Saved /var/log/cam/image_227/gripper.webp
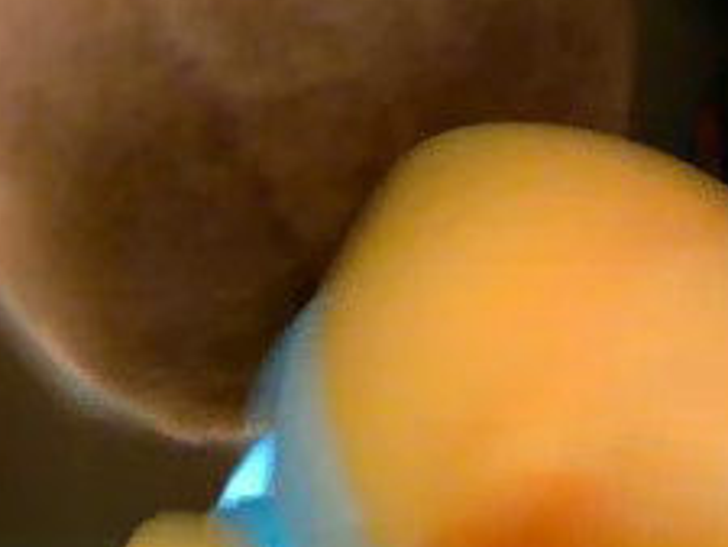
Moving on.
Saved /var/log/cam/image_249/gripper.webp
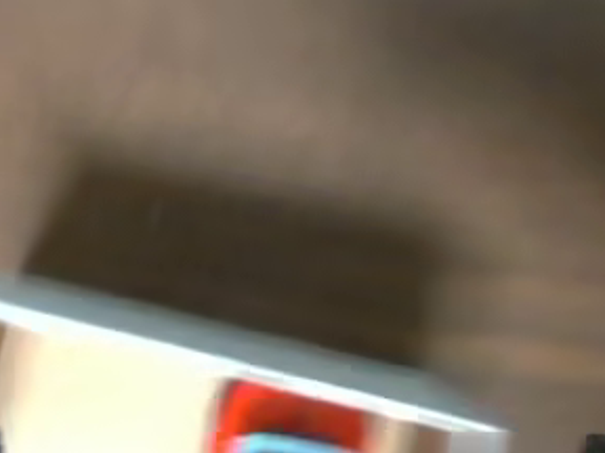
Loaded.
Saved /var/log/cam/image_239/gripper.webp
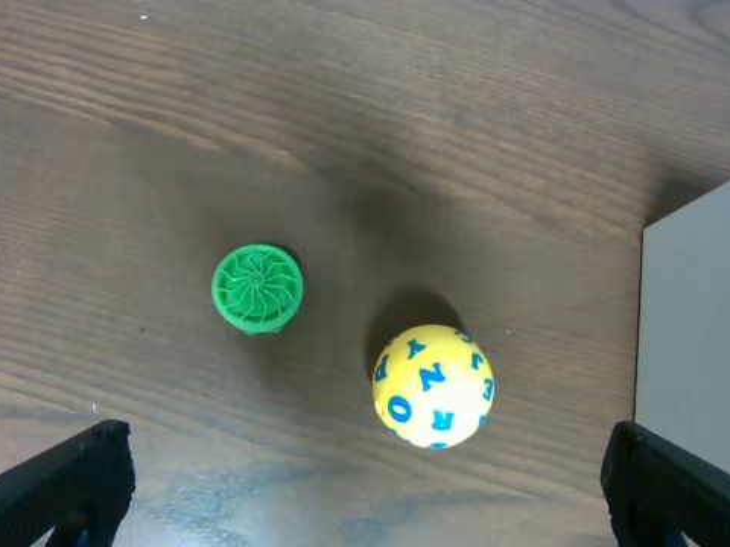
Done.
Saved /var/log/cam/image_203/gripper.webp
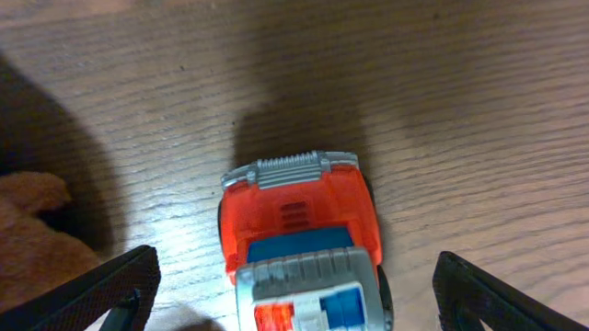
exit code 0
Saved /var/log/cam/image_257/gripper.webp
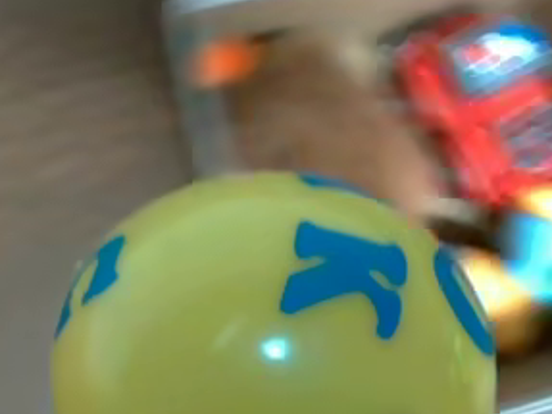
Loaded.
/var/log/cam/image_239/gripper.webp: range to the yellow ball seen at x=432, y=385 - 244 millimeters
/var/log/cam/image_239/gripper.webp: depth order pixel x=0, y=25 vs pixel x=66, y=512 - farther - pixel x=0, y=25
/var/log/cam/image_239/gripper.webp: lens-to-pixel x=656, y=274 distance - 336 millimeters
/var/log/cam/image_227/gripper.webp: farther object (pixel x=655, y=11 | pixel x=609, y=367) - pixel x=655, y=11
